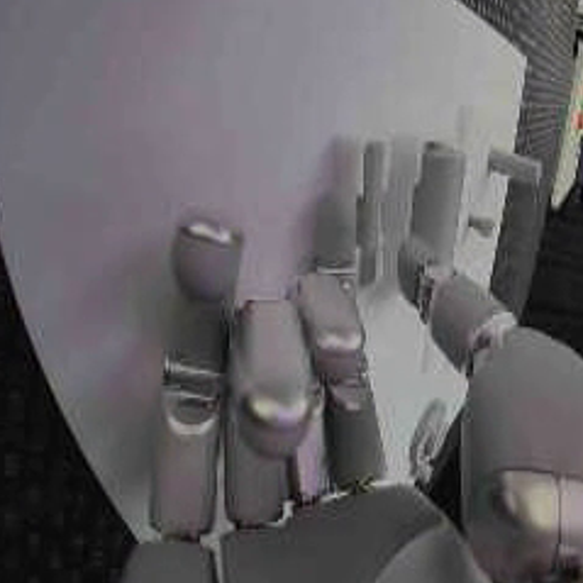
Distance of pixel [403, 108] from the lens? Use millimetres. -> About 141 mm.
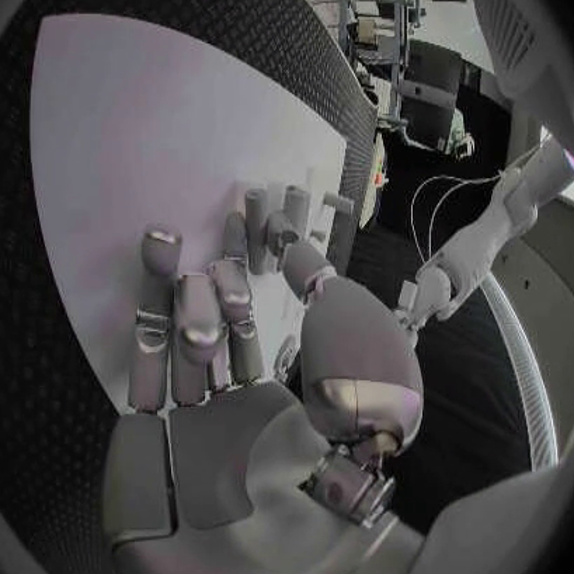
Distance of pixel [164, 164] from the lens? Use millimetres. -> About 70 mm.
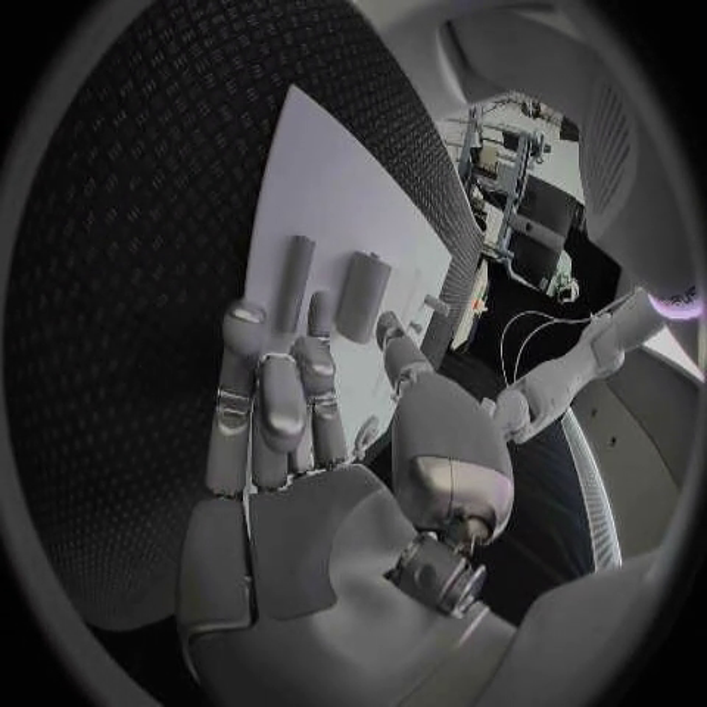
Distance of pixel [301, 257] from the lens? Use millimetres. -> About 115 mm.
